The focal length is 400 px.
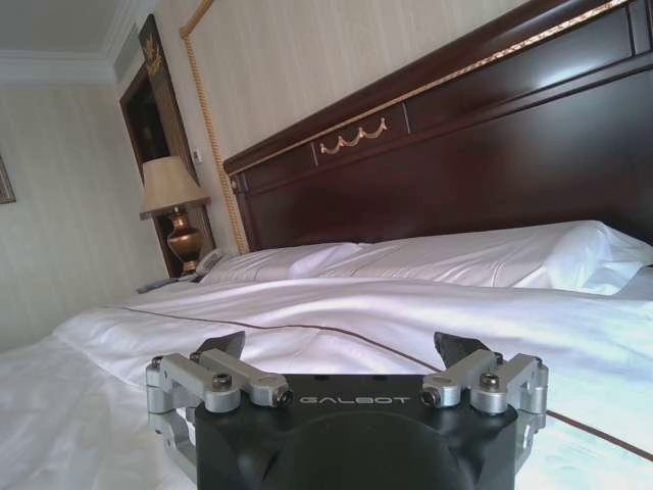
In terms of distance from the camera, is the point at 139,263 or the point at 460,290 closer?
the point at 460,290

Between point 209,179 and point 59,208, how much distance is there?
1524 millimetres

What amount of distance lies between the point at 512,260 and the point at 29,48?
3.772 m

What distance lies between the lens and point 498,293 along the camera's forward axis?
19.06 inches

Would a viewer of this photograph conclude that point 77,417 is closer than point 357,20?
Yes

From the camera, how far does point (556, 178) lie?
3.220 feet

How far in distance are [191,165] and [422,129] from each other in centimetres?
187.3

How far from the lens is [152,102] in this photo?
3258 millimetres

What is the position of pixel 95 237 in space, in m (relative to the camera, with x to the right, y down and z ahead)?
(-1.880, -0.086, 3.291)

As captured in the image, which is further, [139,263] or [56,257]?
[139,263]

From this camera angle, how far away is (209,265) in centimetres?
223.2

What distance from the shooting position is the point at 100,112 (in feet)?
11.078

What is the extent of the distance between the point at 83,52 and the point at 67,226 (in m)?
1.444

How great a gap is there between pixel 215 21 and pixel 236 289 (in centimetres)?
167.0

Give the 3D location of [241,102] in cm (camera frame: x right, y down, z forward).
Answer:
(-41.2, -73.7, 202.5)

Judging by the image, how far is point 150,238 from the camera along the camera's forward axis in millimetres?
3560

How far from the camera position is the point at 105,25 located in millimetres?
2975

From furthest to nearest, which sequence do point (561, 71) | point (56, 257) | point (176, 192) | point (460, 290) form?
1. point (56, 257)
2. point (176, 192)
3. point (561, 71)
4. point (460, 290)

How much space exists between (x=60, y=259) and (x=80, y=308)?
419 millimetres

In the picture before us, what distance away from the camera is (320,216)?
171.1 centimetres

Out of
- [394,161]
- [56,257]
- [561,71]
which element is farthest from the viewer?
[56,257]

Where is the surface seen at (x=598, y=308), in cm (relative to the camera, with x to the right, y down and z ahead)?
(28.2, 6.3, 40.6)

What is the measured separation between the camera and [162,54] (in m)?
2.553
